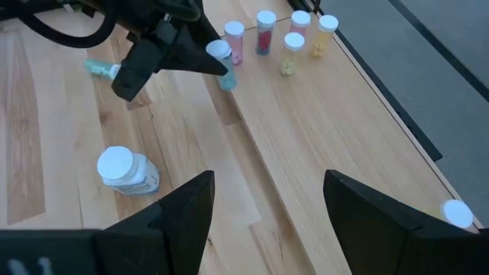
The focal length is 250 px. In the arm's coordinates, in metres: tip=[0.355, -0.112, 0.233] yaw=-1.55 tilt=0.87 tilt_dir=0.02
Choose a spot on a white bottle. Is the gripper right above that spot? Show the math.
White bottle: pixel (127, 172)
Spot straight below the gripper: (255, 245)
Gap right in the picture ≈ -0.142 m
Gap up in the picture ≈ 0.062 m
Picture right, in the arm's axes = (cos(yaw), sin(yaw)) = (cos(-1.55), sin(-1.55)) = (0.021, -1.000)
Picture up, in the arm's axes = (-sin(yaw), cos(yaw)) = (1.000, 0.021)
Move = gap right · picture right + gap up · picture up = -0.142 · (0.021, -1.000) + 0.062 · (1.000, 0.021) = (0.059, 0.143) m
New position = tip + move = (0.355, -0.112) + (0.059, 0.143) = (0.414, 0.031) m
Distance to move = √(0.059² + 0.143²) = 0.155 m
Lined up (within 0.02 m)? 0.155 ≥ 0.02, so no
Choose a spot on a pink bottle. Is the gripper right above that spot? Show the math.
Pink bottle: pixel (233, 27)
Spot straight below the gripper: (255, 245)
Gap right in the picture ≈ -0.033 m
Gap up in the picture ≈ 0.253 m
Picture right, in the arm's axes = (cos(yaw), sin(yaw)) = (cos(-1.55), sin(-1.55)) = (0.021, -1.000)
Picture up, in the arm's axes = (-sin(yaw), cos(yaw)) = (1.000, 0.021)
Move = gap right · picture right + gap up · picture up = -0.033 · (0.021, -1.000) + 0.253 · (1.000, 0.021) = (0.252, 0.038) m
New position = tip + move = (0.355, -0.112) + (0.252, 0.038) = (0.607, -0.074) m
Distance to move = √(0.252² + 0.038²) = 0.255 m
Lined up (within 0.02 m)? 0.255 ≥ 0.02, so no
